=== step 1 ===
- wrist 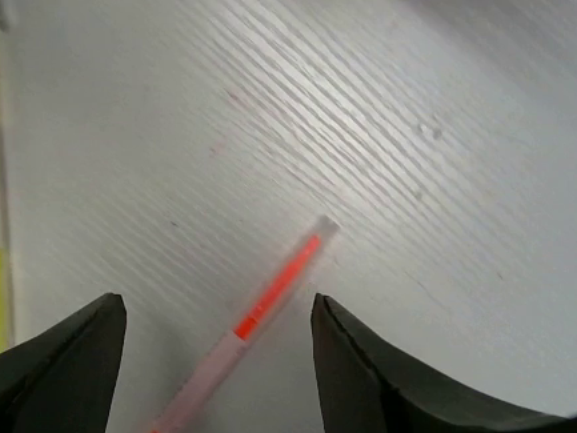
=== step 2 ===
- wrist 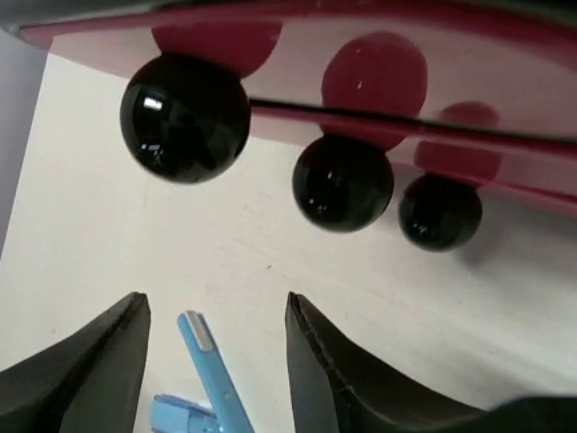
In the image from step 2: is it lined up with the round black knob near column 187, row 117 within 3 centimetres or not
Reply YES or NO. NO
